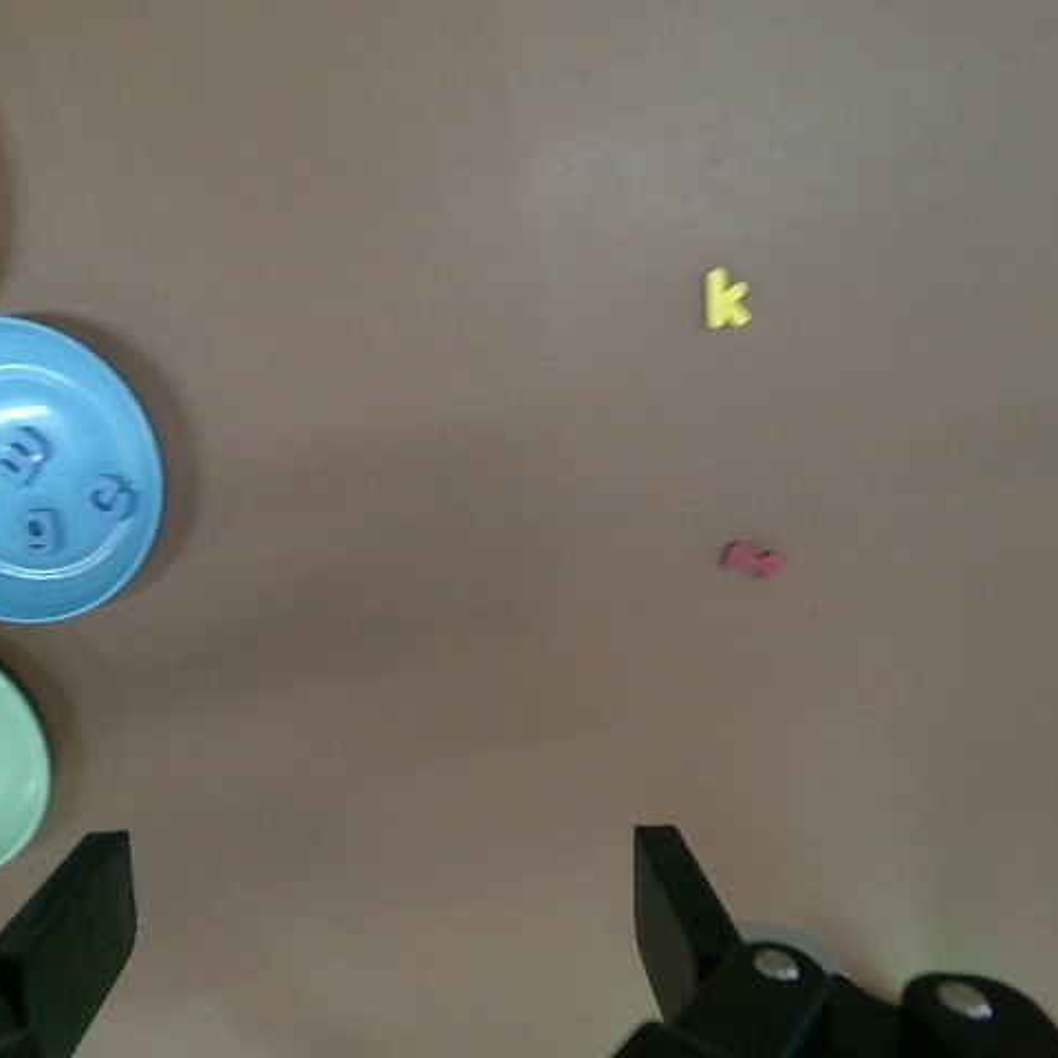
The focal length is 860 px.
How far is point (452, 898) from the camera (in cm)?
63.1
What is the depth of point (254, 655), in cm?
59.0
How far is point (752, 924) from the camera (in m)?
0.62
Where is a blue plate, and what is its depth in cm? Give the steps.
Location: (5, 446)
Opposite edges: (9, 318), (9, 620)
Size in pixels = 620 - 318 = 302 px
Actual size ≈ 19.6 cm
Distance from the camera = focal length × actual size / size in pixels = 860 × 19.6 / 302 = 55.8 cm
